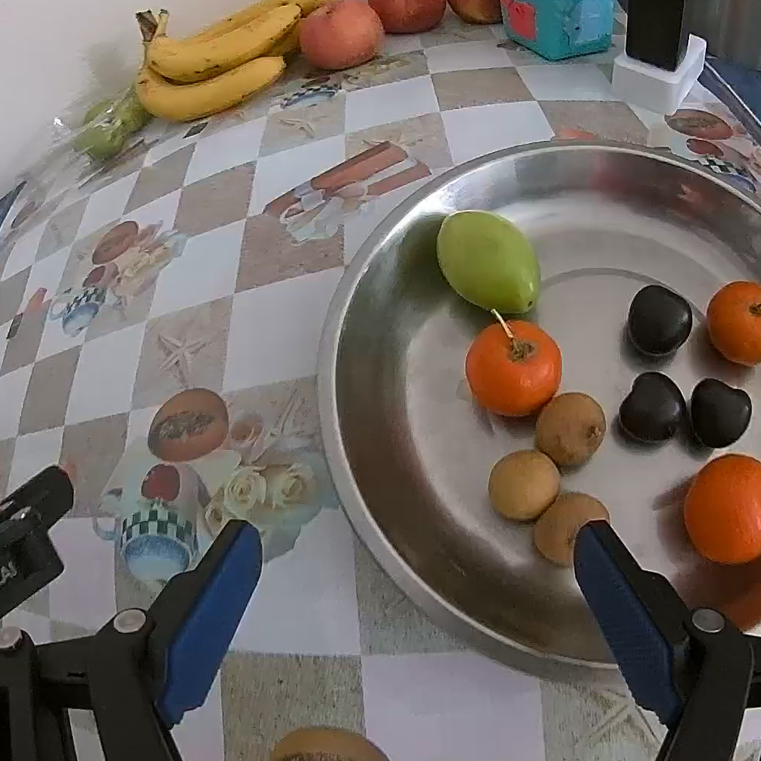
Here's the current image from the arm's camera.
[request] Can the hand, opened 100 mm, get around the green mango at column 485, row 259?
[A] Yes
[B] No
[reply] [A] Yes
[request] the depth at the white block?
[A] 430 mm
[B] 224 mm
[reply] [B] 224 mm
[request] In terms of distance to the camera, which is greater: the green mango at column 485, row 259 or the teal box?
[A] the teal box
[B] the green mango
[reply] [A] the teal box
